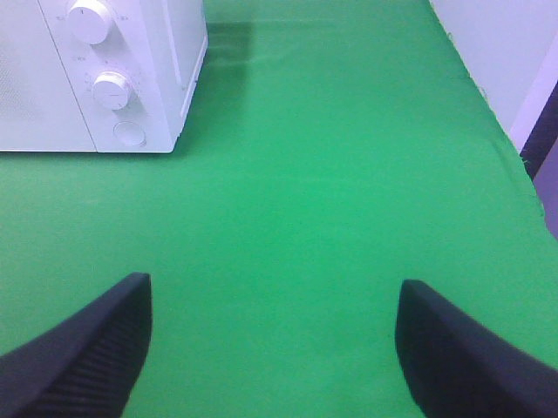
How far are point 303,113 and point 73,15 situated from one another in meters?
0.308

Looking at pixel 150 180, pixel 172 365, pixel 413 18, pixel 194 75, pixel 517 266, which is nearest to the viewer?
pixel 172 365

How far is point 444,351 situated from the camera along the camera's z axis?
0.306 ft

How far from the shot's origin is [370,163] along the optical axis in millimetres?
532

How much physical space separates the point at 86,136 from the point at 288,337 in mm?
333

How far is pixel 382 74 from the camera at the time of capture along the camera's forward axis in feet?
2.213

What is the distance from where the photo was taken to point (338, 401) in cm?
34.0

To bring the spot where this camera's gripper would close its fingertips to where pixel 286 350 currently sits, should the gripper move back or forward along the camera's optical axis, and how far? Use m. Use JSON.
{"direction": "forward", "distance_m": 0.248}

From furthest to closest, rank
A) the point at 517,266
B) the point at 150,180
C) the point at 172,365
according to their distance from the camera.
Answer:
the point at 150,180 → the point at 517,266 → the point at 172,365

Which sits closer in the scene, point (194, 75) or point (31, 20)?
point (31, 20)

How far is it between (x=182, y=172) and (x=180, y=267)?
139 millimetres

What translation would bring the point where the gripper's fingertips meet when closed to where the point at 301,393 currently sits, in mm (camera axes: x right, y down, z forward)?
(17, 126, 224)

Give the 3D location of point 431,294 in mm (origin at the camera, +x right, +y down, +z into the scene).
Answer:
(36, 24, 105)

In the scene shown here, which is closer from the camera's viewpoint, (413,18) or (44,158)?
(44,158)

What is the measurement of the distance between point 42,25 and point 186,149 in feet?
0.663

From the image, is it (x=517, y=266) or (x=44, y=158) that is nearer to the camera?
(x=517, y=266)

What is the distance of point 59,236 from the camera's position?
46.0 cm

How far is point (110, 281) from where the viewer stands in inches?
16.52

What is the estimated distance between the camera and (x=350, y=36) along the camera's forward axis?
2.498 feet

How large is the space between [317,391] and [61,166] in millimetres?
399

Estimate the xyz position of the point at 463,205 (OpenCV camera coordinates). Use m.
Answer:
(0.202, 0.013, 0.481)

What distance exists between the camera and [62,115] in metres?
0.496

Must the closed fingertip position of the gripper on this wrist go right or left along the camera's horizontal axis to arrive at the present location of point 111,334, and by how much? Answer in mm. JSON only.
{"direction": "left", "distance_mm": 34}

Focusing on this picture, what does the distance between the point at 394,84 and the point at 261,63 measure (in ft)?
0.697

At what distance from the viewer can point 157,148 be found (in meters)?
0.527

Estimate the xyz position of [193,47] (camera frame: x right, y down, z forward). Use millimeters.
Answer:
(-123, -208, 626)

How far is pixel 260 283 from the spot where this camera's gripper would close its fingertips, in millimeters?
300
